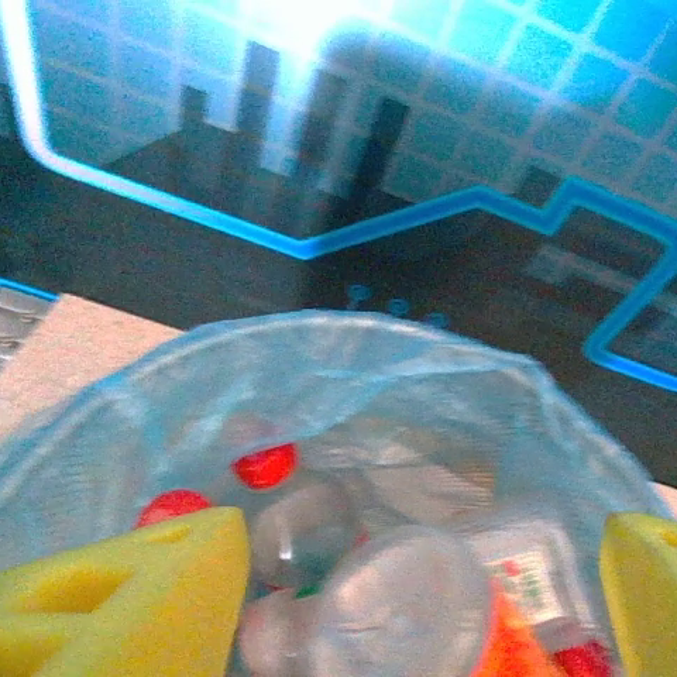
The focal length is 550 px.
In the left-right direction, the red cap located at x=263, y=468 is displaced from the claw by 7.1 cm left.
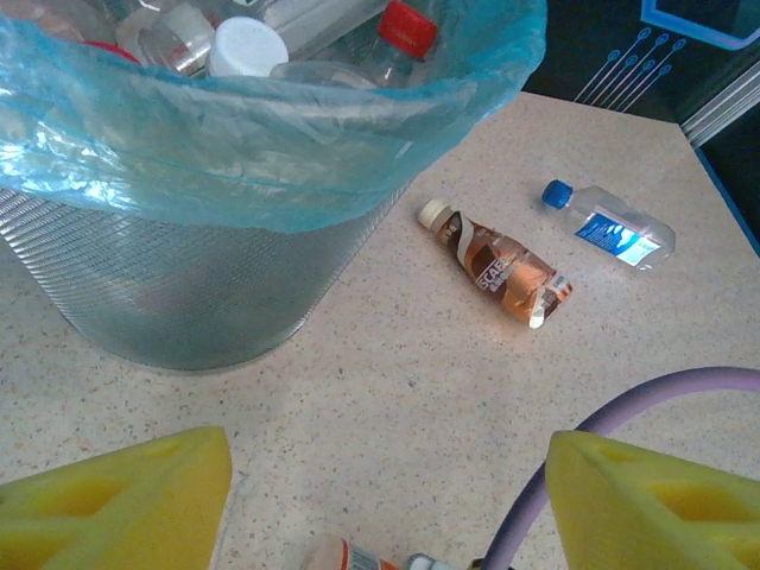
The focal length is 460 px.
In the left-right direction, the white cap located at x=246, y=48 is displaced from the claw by 5.9 cm left.
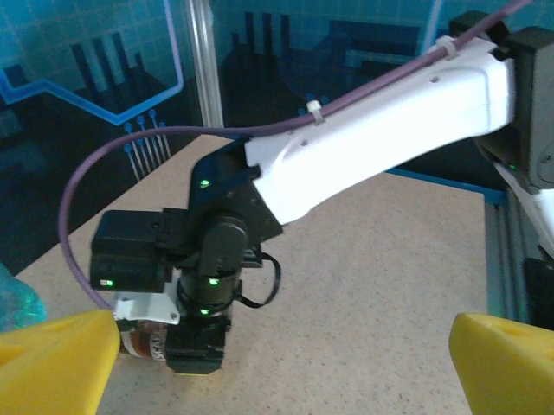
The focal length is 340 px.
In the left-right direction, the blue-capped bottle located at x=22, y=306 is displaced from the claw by 13.6 cm left.
